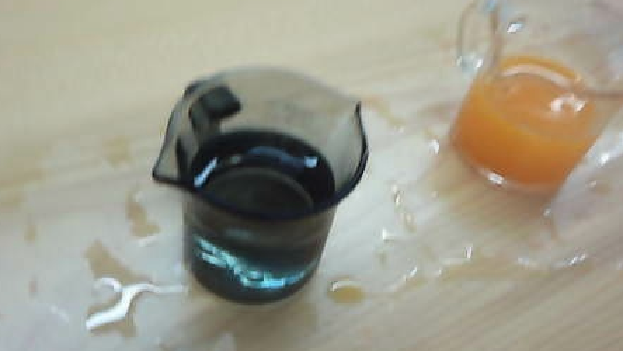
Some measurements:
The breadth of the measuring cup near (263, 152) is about 2.3 inches.
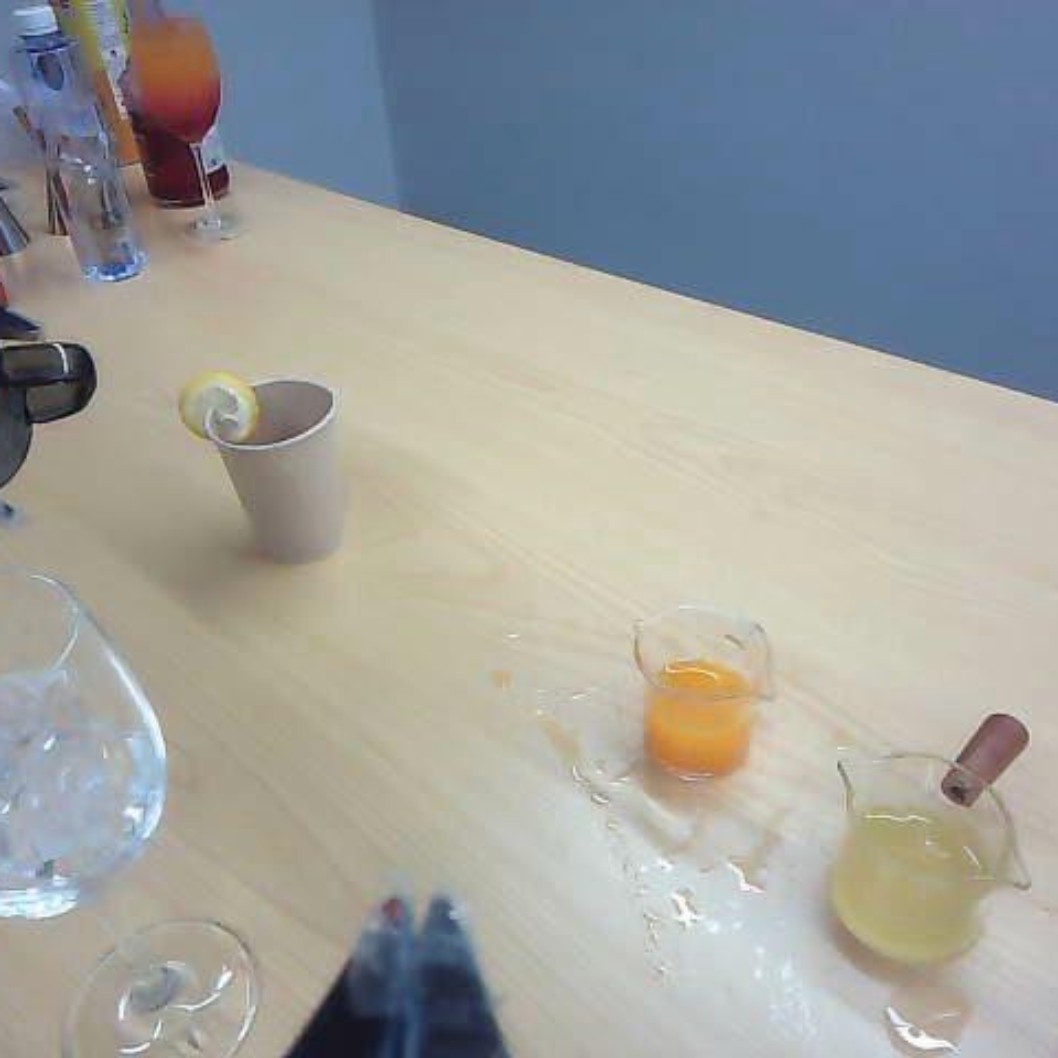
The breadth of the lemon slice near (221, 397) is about 1.8 inches.
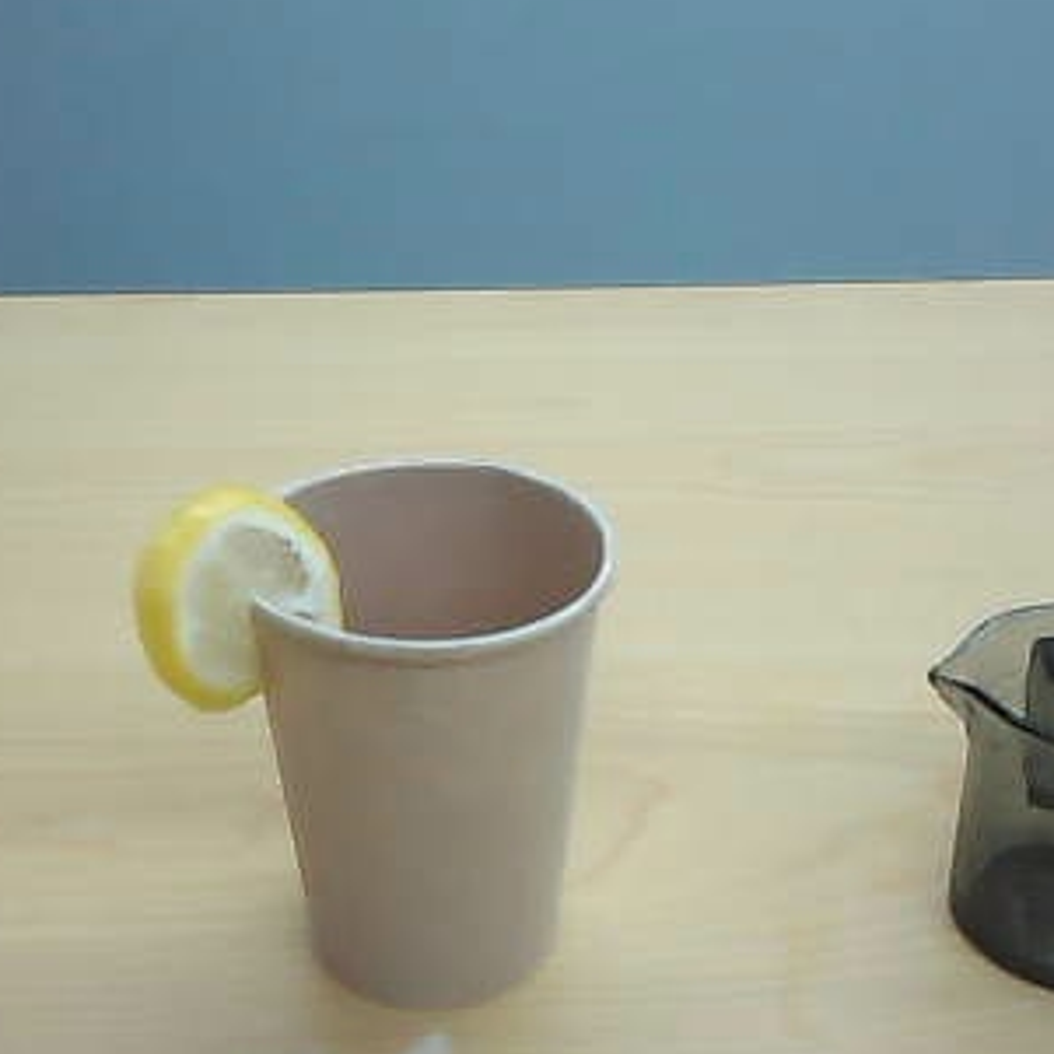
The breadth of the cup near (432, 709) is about 2.3 inches.
